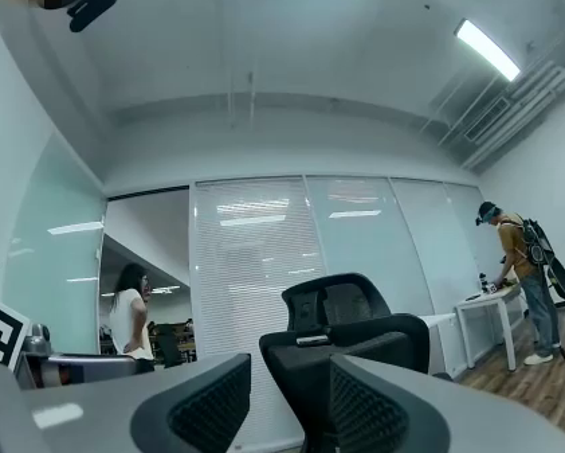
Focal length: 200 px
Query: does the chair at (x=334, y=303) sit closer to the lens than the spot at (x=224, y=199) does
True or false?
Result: True.
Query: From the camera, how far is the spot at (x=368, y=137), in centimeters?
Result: 250.9 cm.
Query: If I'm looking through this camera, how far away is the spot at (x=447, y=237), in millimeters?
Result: 2025 mm.
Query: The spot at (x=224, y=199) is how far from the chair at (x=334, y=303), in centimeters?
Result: 155.3 cm.
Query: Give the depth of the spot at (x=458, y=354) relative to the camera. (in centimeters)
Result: 144.1 cm.
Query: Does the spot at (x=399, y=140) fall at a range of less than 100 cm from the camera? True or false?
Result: False.
